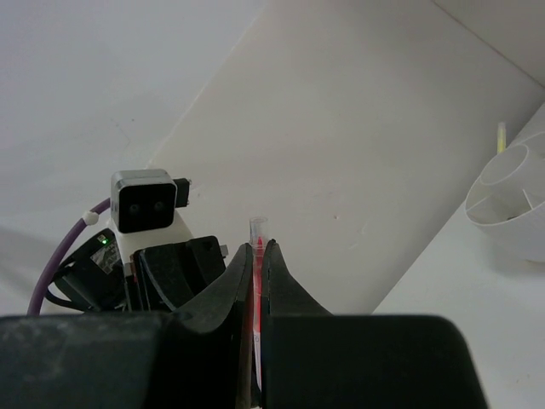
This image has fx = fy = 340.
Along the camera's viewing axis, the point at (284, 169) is 0.696 metres out.
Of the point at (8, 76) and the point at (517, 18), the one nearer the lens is the point at (517, 18).
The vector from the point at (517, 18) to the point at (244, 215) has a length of 0.604 metres.
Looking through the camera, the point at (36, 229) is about 0.725 metres away.
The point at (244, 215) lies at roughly 0.703 metres from the camera.
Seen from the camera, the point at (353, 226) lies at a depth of 0.699 metres.
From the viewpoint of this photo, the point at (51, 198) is 0.720 metres away.
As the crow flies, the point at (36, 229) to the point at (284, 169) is 0.556 metres.
